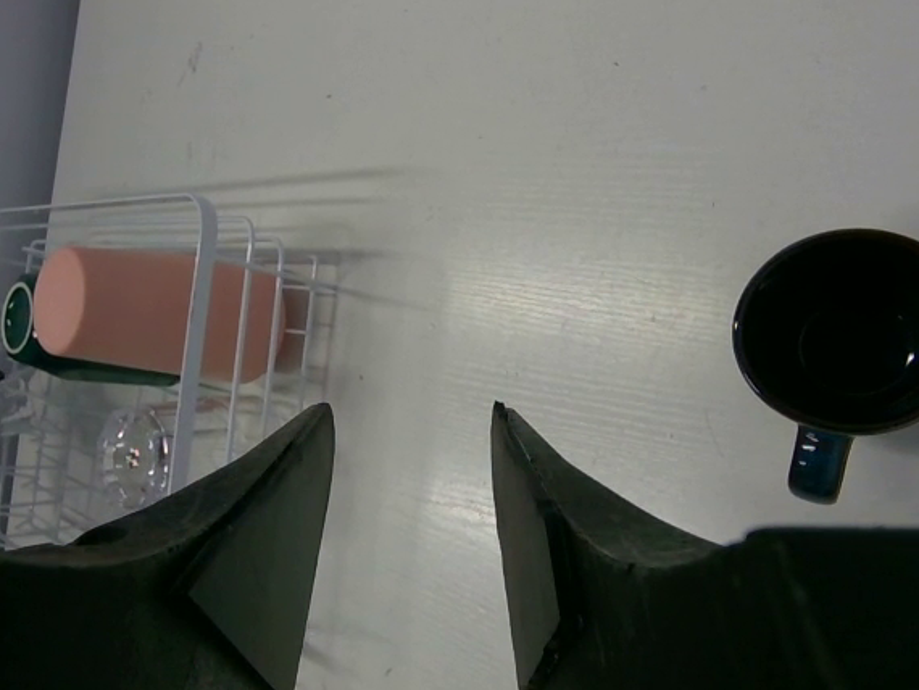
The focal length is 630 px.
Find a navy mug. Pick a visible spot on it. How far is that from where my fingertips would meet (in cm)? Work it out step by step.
Where the fingertips would meet: pixel (409, 419), depth ≈ 14.9 cm
Navy mug: pixel (835, 313), depth ≈ 24.4 cm
Forward = object depth − fingertip depth = 24.4 − 14.9 = 9.5 cm
Right of the fingertips ≈ 16.3 cm
Down from the fingertips ≈ -2.9 cm
Straight-line distance = √(forward² + right² + down²) = √(9.5² + 16.3² + (-2.9)²) = 19.1 cm
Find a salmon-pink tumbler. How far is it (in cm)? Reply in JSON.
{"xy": [108, 305], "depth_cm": 33.7}
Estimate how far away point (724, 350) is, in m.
0.281
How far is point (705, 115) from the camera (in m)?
0.293
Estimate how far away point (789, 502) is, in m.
0.262
